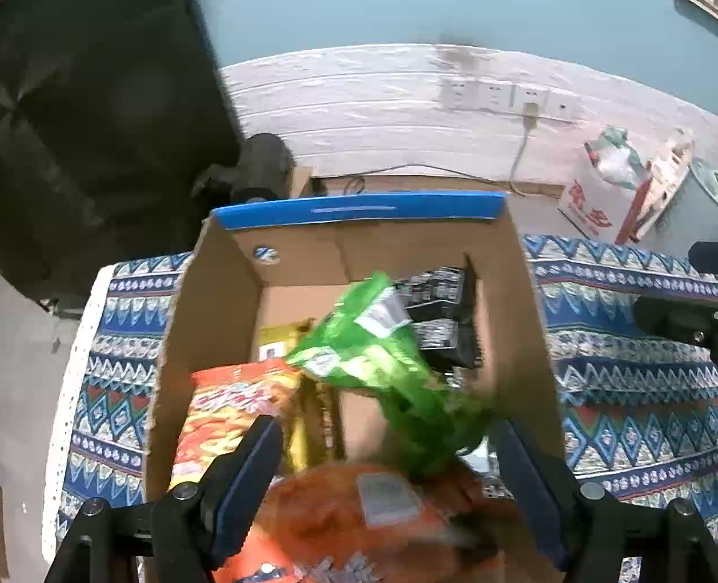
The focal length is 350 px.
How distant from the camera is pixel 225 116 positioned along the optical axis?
2.419ft

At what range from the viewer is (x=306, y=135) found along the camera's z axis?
0.842 metres

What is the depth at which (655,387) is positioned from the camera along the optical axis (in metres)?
0.241

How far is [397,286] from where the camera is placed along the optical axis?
28.1cm

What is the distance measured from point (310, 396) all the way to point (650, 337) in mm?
335

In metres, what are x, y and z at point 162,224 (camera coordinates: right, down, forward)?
(-0.380, -0.136, 0.597)

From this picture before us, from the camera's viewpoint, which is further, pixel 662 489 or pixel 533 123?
pixel 533 123

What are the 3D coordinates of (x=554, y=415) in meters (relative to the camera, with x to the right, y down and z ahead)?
(0.101, 0.063, 0.154)

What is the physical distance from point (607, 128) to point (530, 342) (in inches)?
32.93

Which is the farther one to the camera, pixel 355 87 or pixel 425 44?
pixel 355 87

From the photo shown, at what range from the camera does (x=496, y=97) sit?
686mm

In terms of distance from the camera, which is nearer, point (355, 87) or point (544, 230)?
point (355, 87)

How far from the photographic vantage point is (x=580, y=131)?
698mm

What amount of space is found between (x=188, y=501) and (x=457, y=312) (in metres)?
0.206

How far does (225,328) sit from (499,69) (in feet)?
2.487

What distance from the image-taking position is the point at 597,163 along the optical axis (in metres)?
0.606

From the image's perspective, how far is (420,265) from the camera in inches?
12.09

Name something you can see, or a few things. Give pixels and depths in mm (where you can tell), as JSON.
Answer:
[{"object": "orange-yellow bag", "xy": [219, 416], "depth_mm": 173}, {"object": "cardboard box", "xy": [356, 208], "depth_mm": 251}, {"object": "green bag", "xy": [367, 353], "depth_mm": 197}, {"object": "black bag", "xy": [441, 313], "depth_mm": 241}, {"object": "pale bucket", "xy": [716, 210]}, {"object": "big orange bag", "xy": [344, 530]}]
